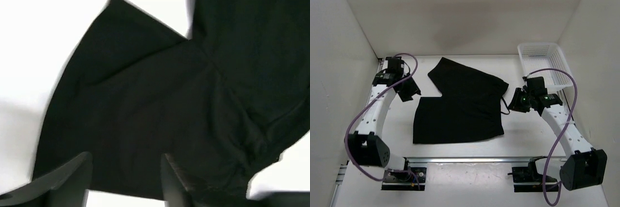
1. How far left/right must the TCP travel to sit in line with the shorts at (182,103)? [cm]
right: 8.6cm
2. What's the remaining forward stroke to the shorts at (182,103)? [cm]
roughly 18.7cm
